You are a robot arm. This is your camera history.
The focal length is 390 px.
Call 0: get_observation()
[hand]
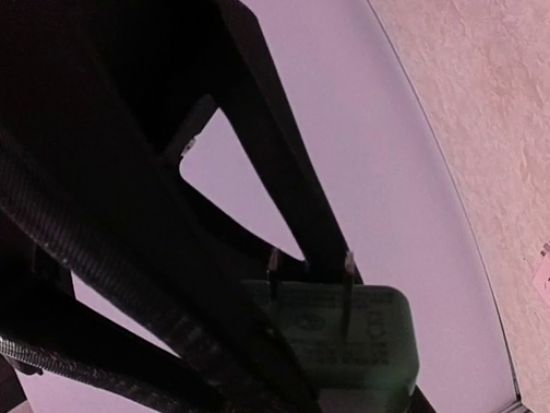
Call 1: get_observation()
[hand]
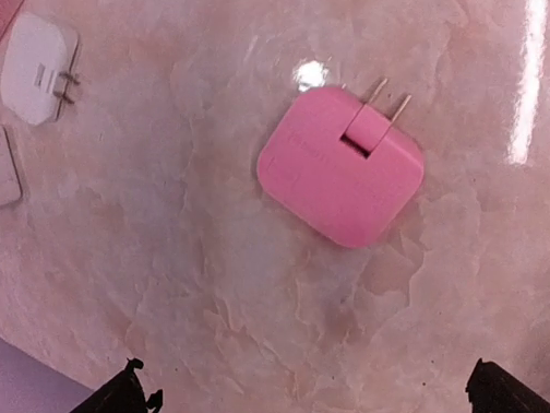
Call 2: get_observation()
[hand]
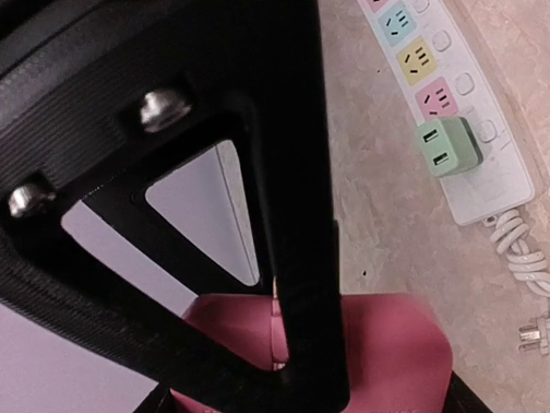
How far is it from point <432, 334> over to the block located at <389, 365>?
Roughly 1.1 cm

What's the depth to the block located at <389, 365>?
Roughly 7.6 cm

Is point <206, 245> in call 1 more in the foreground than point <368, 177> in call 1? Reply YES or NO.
NO

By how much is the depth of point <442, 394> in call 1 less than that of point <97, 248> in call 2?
40.3 cm

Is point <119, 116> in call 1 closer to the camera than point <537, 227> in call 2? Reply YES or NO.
YES

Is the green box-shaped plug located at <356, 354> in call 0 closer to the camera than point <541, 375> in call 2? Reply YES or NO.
YES

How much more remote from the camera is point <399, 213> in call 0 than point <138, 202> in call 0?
Roughly 57.3 cm

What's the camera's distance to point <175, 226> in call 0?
Roughly 5.1 cm

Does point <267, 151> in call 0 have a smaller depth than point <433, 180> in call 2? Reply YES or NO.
YES

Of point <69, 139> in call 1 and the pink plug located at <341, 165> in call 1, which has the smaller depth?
The pink plug located at <341, 165> in call 1

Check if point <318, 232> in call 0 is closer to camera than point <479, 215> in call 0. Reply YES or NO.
YES

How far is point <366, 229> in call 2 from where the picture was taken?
Roughly 43.0 cm

